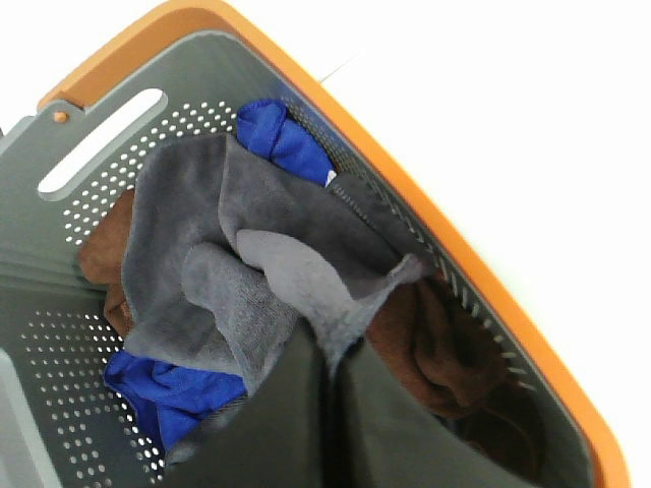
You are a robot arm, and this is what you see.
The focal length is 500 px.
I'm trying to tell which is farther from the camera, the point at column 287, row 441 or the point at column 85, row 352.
point at column 85, row 352
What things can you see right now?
I can see a basket with an orange rim, grey, blue and brown cloths inside it, a dark gripper, and a white surface.
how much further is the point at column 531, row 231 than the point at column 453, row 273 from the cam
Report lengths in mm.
126
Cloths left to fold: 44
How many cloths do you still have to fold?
44 cloths.
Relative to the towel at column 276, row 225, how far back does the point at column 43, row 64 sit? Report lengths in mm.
222
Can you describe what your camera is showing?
My camera is looking down into a perforated grey basket with an orange rim that holds a pile of crumpled cloths, with a gripper over a grey one.
